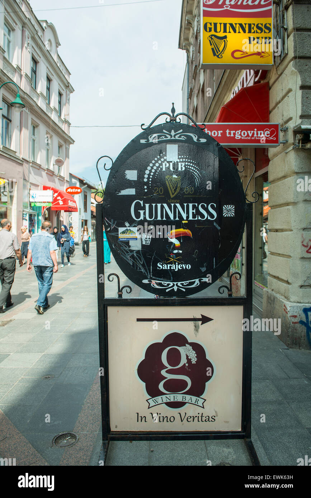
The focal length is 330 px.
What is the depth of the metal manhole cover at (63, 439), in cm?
271.9
